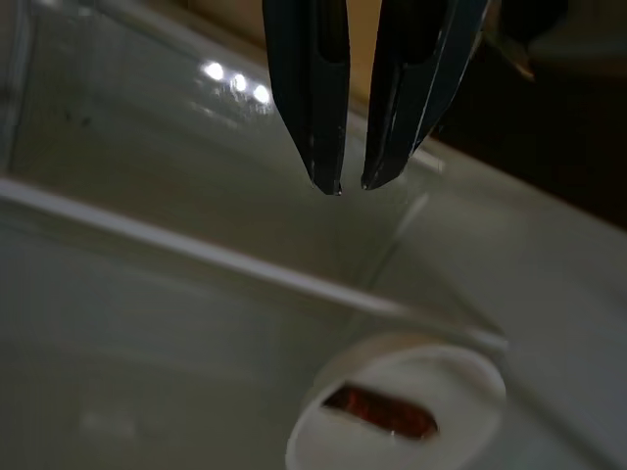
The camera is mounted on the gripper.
Between the white bowl located at (x=451, y=385) and the spot at pixel (x=369, y=416), what's the distance? (Unit: cm) Write numbers in words. Answer: Six centimetres.
Estimate how far from the lens the spot at pixel (x=373, y=360) is. (Unit: cm) Write numbers in words. Answer: Twenty-one centimetres.
distance camera the white bowl located at (x=451, y=385)
(Unit: cm) Write numbers in words. Answer: Twenty-seven centimetres.
